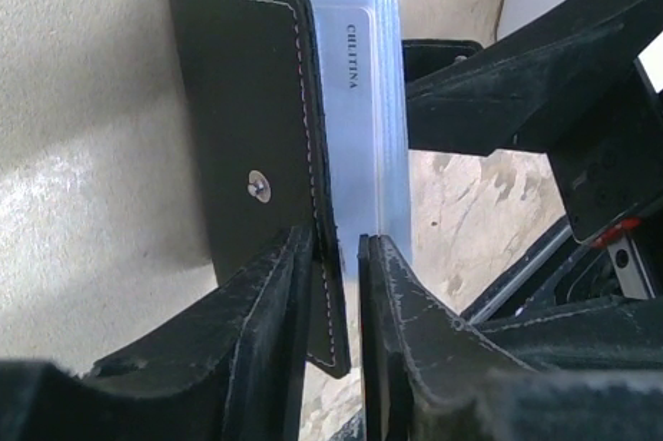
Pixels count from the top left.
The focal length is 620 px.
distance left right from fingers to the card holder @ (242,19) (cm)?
2.3 left
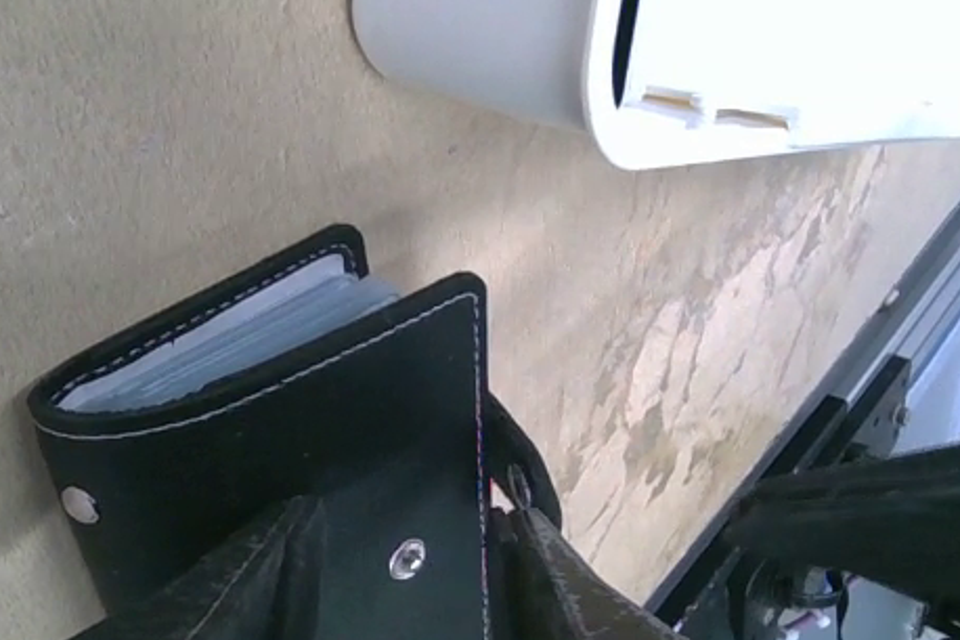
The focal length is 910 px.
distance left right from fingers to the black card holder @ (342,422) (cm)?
1.0 left
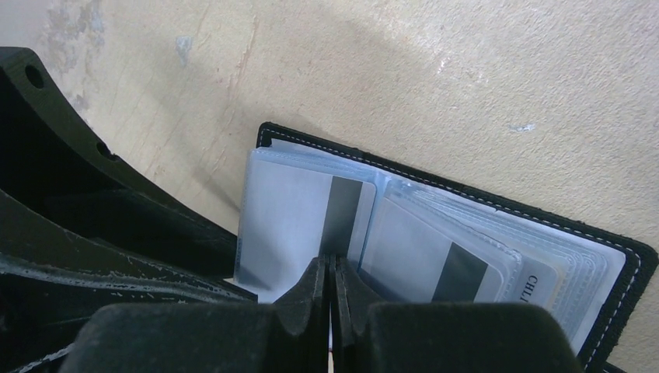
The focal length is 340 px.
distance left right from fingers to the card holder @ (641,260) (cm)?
9.2 right
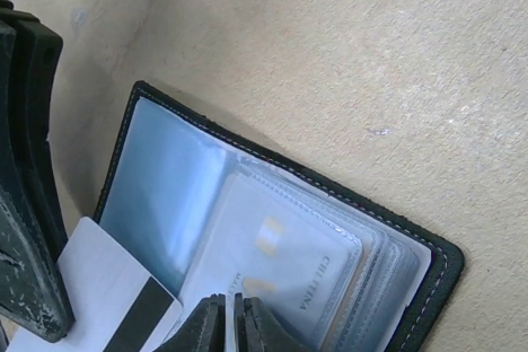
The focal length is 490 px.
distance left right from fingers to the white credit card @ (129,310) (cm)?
4.0 left
